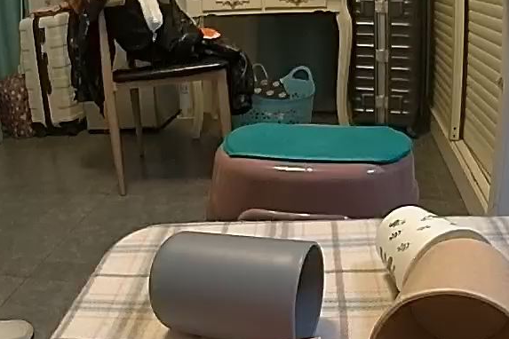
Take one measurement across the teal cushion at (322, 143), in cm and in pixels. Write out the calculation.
Actual span ≈ 30.3 cm
Endpoints: (225, 140), (410, 146)
Apparent span = sqrt((410 - 225)^2 + (146 - 140)^2) = 185 px
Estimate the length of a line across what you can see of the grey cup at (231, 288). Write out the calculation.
Actual span ≈ 11.4 cm
Endpoints: (149, 281), (321, 297)
Apparent span = sqrt((321 - 149)^2 + (297 - 281)^2) = 173 px
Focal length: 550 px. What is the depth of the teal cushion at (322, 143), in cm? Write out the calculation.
Distance from the camera = focal length * actual span / apparent span = 550 * 30.3 / 185 = 90.1 cm
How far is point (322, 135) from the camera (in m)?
0.909
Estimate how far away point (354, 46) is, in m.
2.290
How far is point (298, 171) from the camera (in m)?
0.802
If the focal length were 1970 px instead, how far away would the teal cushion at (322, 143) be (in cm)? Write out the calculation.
Distance from the camera = focal length * actual span / apparent span = 1970 * 30.3 / 185 = 322.7 cm
